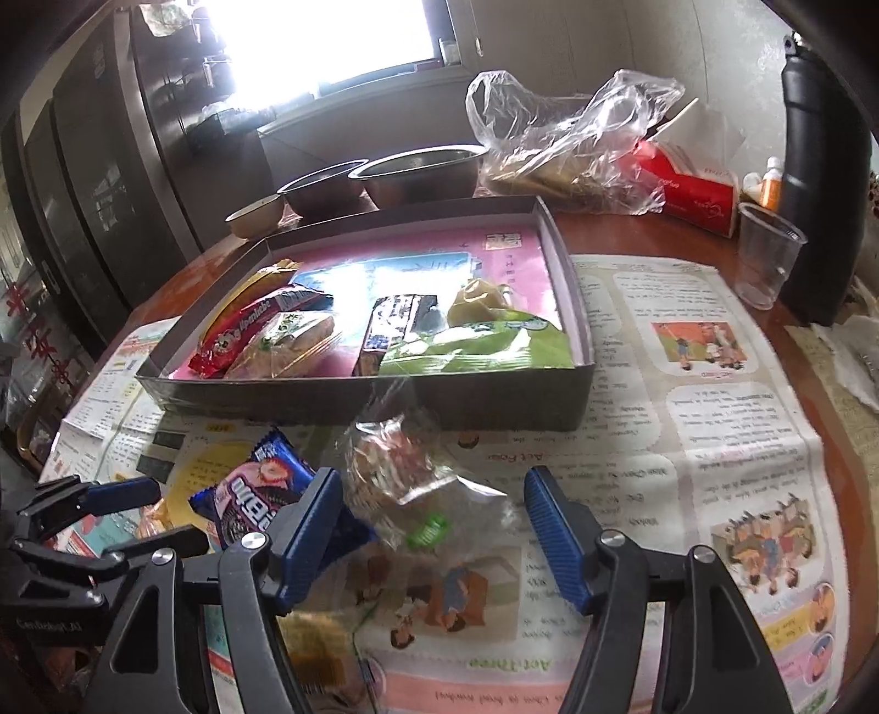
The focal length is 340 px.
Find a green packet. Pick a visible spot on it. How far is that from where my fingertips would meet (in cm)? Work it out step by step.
Where the fingertips would meet: at (438, 477), depth ≈ 12.9 cm
Green packet: at (523, 340), depth ≈ 13.2 cm
Forward = object depth - fingertip depth = 13.2 - 12.9 = 0.3 cm
Right of the fingertips ≈ 3.4 cm
Down from the fingertips ≈ -5.4 cm
Distance = √(forward² + right² + down²) = √(0.3² + 3.4² + (-5.4)²) = 6.4 cm
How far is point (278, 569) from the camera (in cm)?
6.6
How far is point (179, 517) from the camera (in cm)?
14.1
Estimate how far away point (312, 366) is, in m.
0.165
